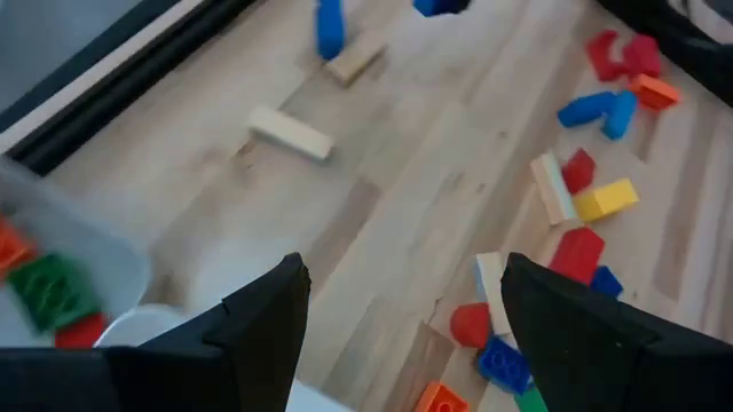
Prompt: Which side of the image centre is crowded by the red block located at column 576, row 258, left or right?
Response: Right.

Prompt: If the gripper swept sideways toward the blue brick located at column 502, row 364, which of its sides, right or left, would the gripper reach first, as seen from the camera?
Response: Left.

